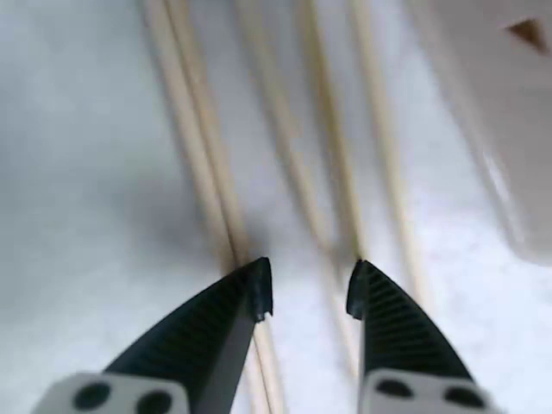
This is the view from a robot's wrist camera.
From the camera, how far is the surface at (380,200) in cm? Number only.
15.3
Depth reading at the surface at (250,264) in cm? Number only.
13.0
farther from camera: the surface at (418,343) or the surface at (57,116)?
surface at (57,116)
How much more distant than the surface at (98,395) is the surface at (87,45) in cm? Number only.
4.8
Give the depth of the surface at (153,366) relative to the camera. (in cm) Number only.
8.7
